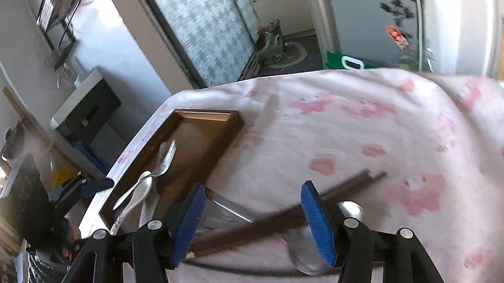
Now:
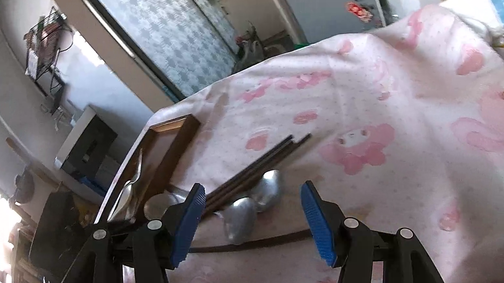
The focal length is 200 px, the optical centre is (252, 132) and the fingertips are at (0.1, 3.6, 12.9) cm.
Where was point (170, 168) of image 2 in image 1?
[206, 169]
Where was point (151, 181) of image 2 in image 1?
[182, 179]
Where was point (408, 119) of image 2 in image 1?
[458, 176]
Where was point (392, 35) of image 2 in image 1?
[449, 88]
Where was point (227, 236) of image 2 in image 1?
[298, 265]
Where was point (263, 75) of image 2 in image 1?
[320, 88]
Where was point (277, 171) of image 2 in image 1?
[357, 205]
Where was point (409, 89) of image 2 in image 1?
[465, 151]
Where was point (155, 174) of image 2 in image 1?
[186, 171]
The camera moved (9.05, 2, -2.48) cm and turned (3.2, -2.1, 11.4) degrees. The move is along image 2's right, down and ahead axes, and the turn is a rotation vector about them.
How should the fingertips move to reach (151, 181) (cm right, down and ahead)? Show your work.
Same point in image 1: (182, 179)
Lens distortion: too large to triangulate
Depth ≈ 26.5 cm
Right of the camera ≈ -15.1 cm
Down from the camera ≈ 7.3 cm
Offset = (right, down, depth) − fingertips = (-15.1, 7.3, 26.5) − (0.1, 3.6, 12.9) = (-15.2, 3.7, 13.6) cm
Would closing now pinch that exact spot? no
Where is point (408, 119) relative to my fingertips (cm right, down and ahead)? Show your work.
Same point in image 1: (458, 176)
Lens distortion: too large to triangulate
Depth ≈ 13.3 cm
Right of the camera ≈ 13.5 cm
Down from the camera ≈ -1.2 cm
Offset = (right, down, depth) − fingertips = (13.5, -1.2, 13.3) − (0.1, 3.6, 12.9) = (13.4, -4.8, 0.4) cm
Would closing now pinch that exact spot? no
